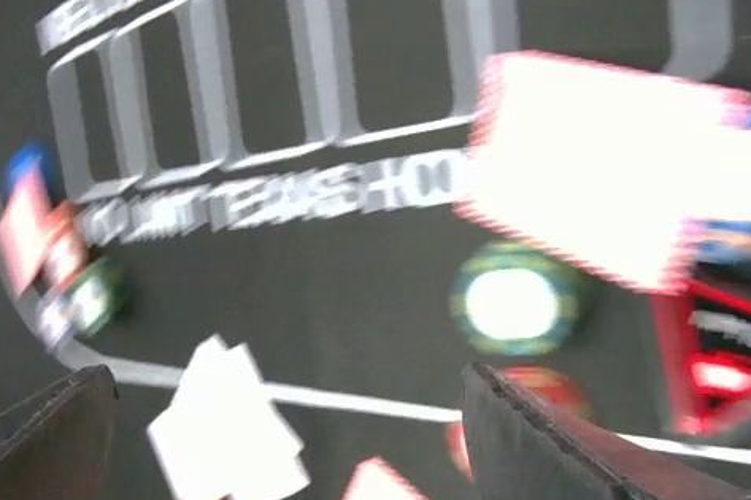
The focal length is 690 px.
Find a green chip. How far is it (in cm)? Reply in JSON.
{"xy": [516, 289], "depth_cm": 25.5}
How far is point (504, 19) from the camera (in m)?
0.254
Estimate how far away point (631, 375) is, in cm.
24.8
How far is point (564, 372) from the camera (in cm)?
26.5
